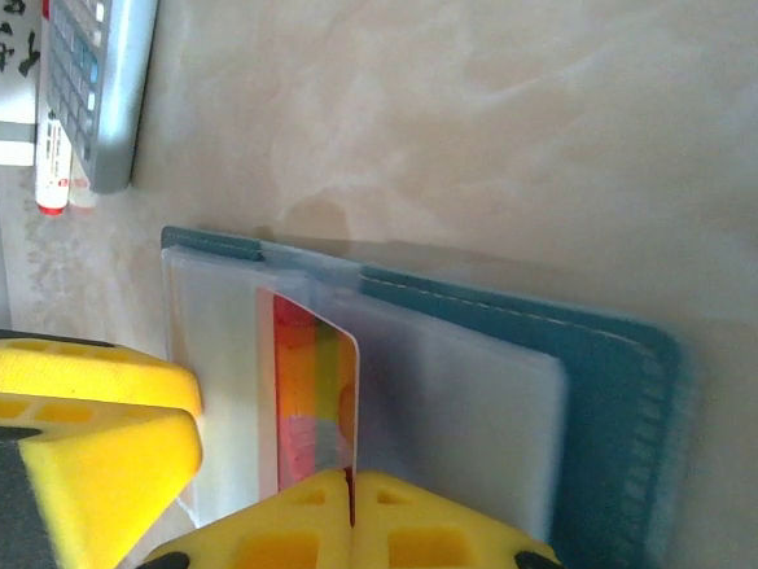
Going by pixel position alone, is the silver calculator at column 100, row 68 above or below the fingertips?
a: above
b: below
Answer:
a
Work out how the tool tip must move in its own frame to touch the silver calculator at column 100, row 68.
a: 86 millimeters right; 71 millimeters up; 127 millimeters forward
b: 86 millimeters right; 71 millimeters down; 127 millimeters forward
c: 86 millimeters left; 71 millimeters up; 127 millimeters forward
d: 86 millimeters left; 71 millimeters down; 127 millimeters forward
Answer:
c
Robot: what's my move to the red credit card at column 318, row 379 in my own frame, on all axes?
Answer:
7 millimeters left; 7 millimeters up; 28 millimeters forward
